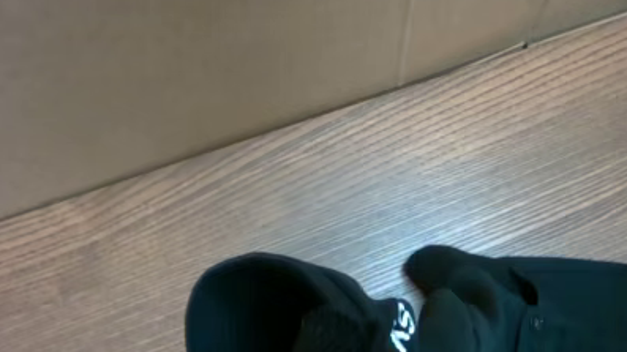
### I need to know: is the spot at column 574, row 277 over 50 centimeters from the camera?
No

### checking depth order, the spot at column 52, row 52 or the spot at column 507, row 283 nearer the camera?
spot at column 52, row 52

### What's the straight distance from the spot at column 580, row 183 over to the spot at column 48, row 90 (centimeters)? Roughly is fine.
40

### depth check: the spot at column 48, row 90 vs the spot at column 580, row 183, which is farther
spot at column 580, row 183

